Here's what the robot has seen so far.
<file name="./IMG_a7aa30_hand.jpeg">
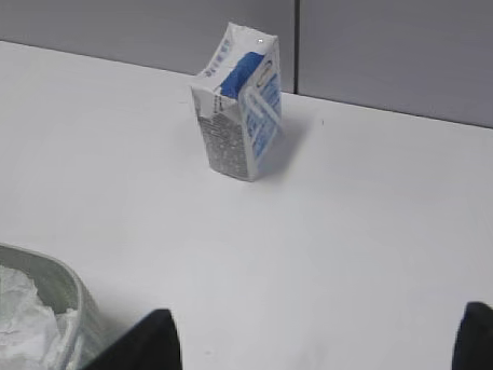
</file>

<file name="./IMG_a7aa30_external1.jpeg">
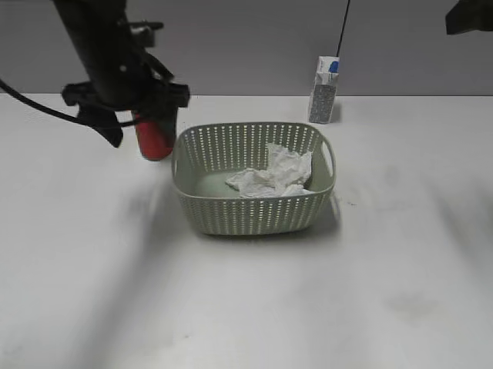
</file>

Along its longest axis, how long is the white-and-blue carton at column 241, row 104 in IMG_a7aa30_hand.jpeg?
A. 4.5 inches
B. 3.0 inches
A.
